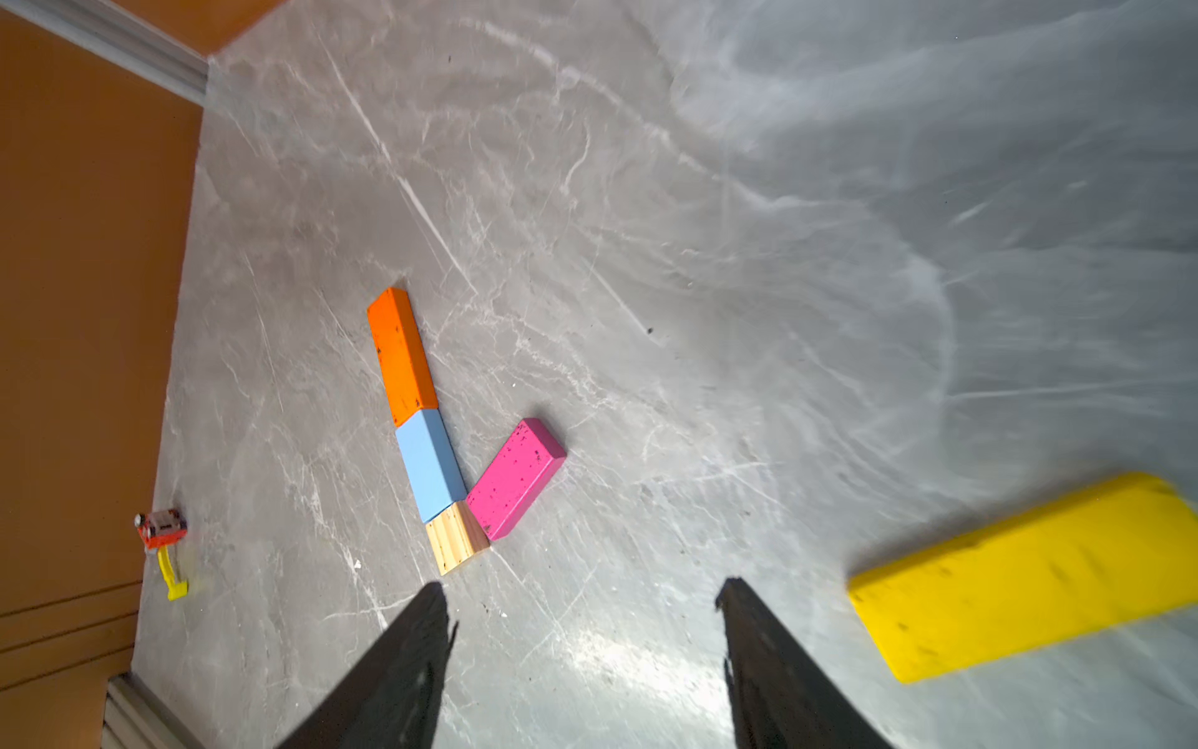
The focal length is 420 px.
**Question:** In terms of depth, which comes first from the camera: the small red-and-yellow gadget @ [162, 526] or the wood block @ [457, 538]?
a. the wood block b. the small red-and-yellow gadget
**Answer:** a

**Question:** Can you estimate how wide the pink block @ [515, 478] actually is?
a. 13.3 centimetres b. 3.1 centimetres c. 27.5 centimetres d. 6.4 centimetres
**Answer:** b

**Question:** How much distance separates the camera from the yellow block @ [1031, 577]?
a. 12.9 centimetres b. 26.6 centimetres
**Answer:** a

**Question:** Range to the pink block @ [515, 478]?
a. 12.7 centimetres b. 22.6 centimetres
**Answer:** b

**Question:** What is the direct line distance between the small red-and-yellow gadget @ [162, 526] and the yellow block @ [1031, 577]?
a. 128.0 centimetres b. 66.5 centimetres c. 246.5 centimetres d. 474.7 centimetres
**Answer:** b

